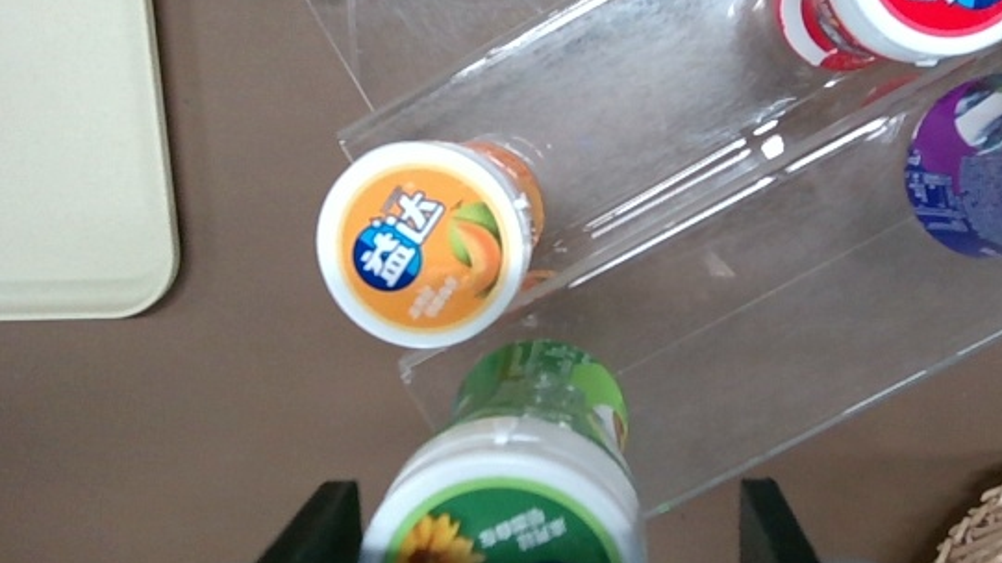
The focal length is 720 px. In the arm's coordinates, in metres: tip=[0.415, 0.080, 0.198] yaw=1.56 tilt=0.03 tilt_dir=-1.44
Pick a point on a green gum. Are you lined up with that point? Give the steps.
Green gum: pixel (504, 562)
Where the gripper would land: (556, 492)
Offset right in the picture ≈ -0.007 m
Offset up in the picture ≈ -0.002 m
Picture right, in the arm's axes = (cos(yaw), sin(yaw)) = (cos(1.56), sin(1.56)) = (0.011, 1.000)
Picture up, in the arm's axes = (-sin(yaw), cos(yaw)) = (-1.000, 0.011)
Move = offset right * picture right + offset up * picture up = -0.007 * (0.011, 1.000) + (-0.002) * (-1.000, 0.011) = (0.002, -0.007) m
New position = tip + move = (0.415, 0.080) + (0.002, -0.007) = (0.417, 0.073) m
Distance to move = sqrt(0.002^2 + (-0.007)^2) = 0.007 m
Lined up (within 0.02 m)? 0.007 < 0.02, so yes
